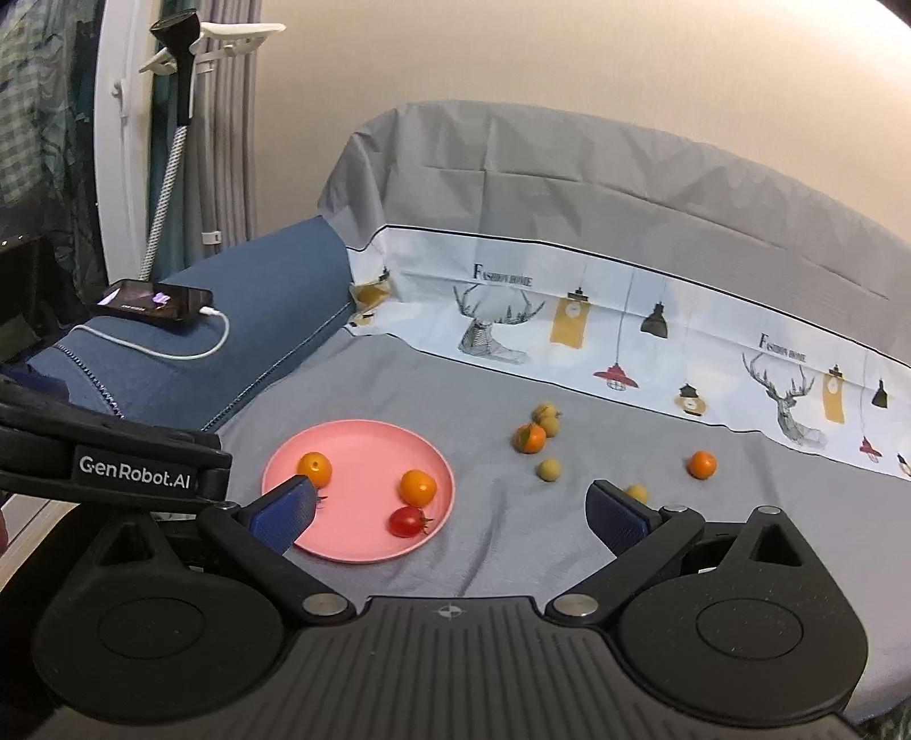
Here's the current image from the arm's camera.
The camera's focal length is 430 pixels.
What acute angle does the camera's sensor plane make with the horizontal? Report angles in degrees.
59
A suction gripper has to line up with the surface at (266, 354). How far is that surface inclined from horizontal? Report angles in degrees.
87
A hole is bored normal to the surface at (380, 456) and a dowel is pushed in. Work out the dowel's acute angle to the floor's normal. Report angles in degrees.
6
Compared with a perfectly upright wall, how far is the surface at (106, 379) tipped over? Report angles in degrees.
59
